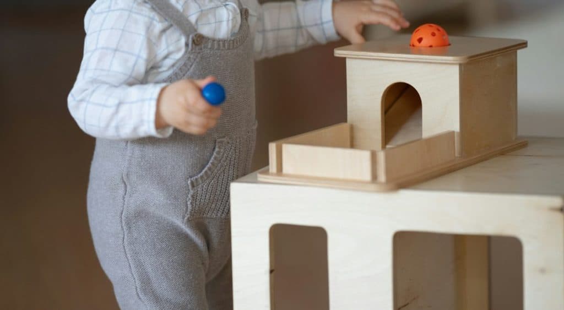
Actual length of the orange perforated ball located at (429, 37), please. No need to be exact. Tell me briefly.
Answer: Estimated 36 mm.
